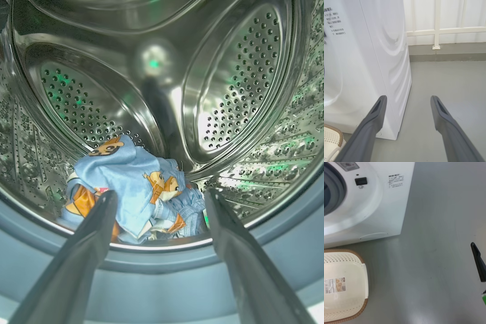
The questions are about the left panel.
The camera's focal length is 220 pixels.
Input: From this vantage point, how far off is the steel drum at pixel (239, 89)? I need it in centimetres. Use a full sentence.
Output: Along the camera's viewing axis, the steel drum at pixel (239, 89) is 44.4 centimetres out.
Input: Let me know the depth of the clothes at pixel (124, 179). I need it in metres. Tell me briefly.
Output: The clothes at pixel (124, 179) sits 0.225 metres from the camera.
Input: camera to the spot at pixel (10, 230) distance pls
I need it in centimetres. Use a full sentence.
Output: The camera is separated from the spot at pixel (10, 230) by 19.0 centimetres.
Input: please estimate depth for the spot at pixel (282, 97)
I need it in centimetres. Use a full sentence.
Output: Looking through the camera, the spot at pixel (282, 97) is about 41.8 centimetres away.
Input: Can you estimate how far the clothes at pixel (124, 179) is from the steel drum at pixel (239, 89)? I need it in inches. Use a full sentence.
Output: The Euclidean distance from the steel drum at pixel (239, 89) to the clothes at pixel (124, 179) measures 13.3 inches.
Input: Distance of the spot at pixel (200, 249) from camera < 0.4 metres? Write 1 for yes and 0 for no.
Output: 1
